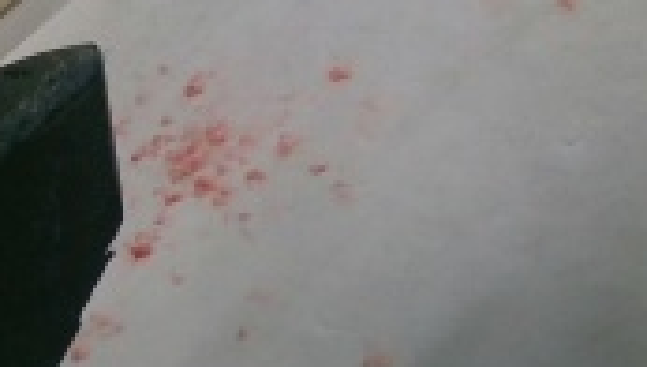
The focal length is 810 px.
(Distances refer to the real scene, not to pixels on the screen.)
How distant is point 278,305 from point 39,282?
2.33 inches

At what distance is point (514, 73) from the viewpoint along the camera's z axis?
0.144 metres

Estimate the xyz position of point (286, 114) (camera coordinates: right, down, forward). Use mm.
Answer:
(-7, -14, 158)

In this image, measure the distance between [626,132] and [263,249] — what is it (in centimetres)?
6.6

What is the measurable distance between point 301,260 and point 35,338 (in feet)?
0.206

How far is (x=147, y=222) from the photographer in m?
0.158

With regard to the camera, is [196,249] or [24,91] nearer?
[24,91]

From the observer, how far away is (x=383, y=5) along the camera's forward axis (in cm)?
16.3

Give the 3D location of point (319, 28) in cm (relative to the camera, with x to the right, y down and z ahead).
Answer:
(-0.1, -3.2, 16.6)

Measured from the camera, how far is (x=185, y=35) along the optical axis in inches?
7.04

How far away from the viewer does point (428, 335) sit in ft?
0.419

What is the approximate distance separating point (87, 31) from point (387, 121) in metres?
0.082

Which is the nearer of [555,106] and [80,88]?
[80,88]

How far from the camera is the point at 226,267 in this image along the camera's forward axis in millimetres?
147

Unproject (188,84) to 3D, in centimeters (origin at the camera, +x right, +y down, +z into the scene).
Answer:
(-2.8, -2.1, 17.1)

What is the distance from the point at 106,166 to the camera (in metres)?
0.103

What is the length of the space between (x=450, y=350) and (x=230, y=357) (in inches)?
1.48

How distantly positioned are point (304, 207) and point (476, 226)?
0.104 feet

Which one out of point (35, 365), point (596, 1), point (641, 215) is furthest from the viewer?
point (596, 1)

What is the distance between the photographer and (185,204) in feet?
0.514

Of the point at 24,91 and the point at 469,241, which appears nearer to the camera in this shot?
the point at 24,91

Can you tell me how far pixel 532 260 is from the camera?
0.127 meters

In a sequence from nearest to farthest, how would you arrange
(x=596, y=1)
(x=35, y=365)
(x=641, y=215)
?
(x=35, y=365) → (x=641, y=215) → (x=596, y=1)
